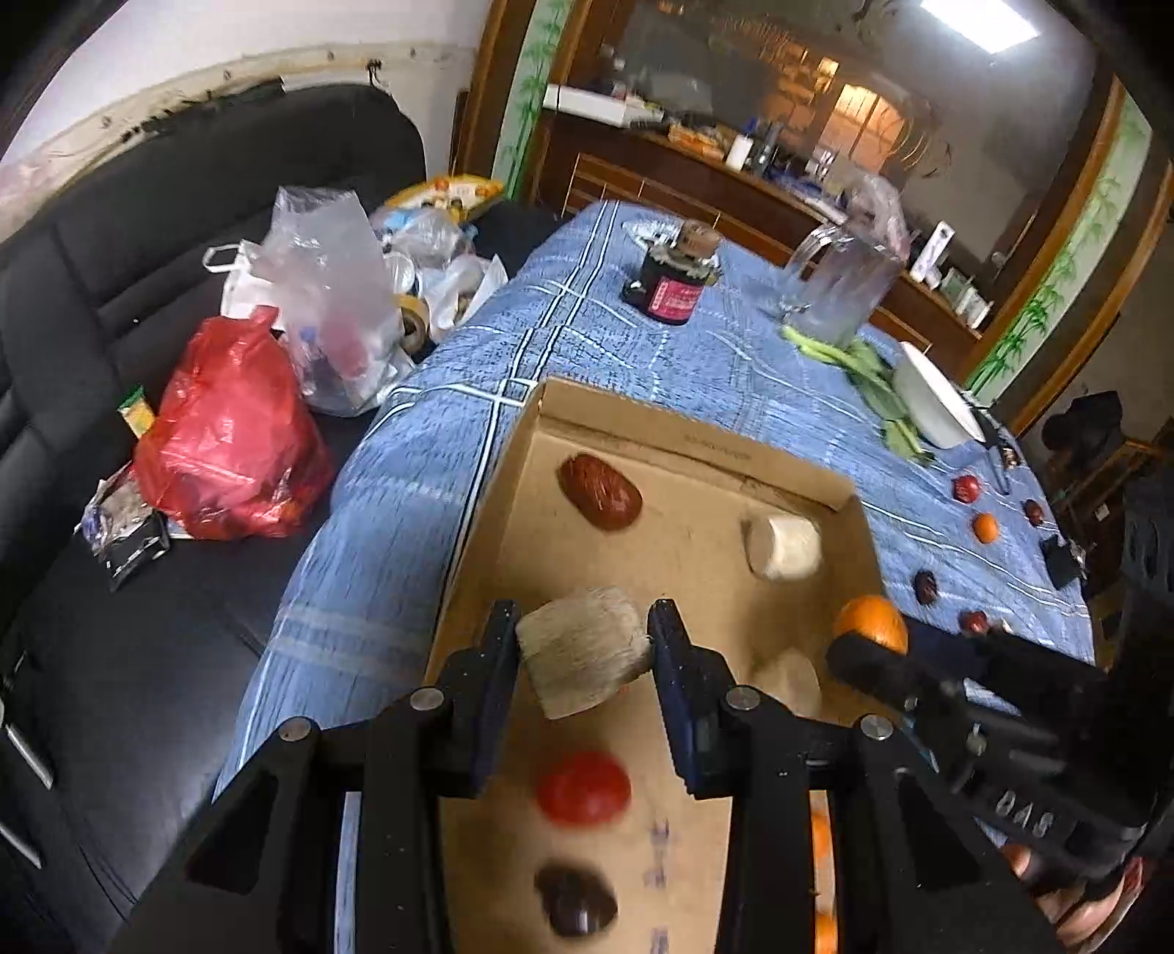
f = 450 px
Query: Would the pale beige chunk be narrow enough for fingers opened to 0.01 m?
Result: no
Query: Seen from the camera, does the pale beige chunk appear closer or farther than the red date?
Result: closer
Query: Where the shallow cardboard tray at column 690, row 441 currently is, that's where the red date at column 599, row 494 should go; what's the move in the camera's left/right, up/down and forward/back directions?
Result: right: 0.051 m / up: 0.029 m / forward: 0.031 m
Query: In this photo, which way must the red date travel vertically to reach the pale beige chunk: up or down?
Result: down
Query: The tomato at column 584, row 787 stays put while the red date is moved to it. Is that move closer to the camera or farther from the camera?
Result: closer
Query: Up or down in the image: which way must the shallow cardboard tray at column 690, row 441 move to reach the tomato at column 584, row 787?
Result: down
